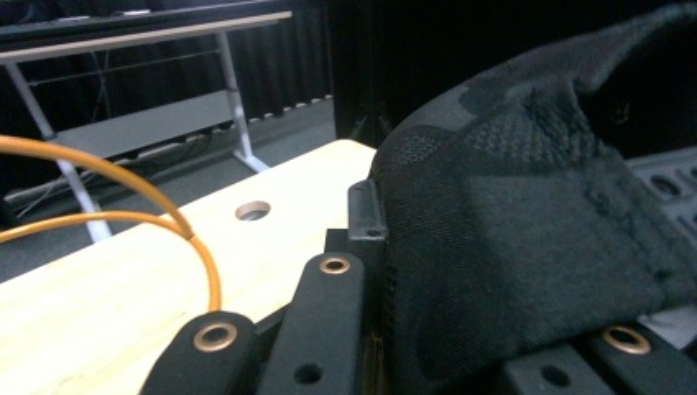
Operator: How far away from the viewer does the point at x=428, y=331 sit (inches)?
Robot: 2.8 in
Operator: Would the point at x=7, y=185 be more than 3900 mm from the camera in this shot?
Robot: No
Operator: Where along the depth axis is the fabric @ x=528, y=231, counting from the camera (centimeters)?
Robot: 6.4 cm
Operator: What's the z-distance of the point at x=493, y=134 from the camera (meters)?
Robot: 0.074 m
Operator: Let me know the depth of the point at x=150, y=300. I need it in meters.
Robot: 0.370 m
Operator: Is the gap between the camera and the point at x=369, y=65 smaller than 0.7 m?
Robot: No
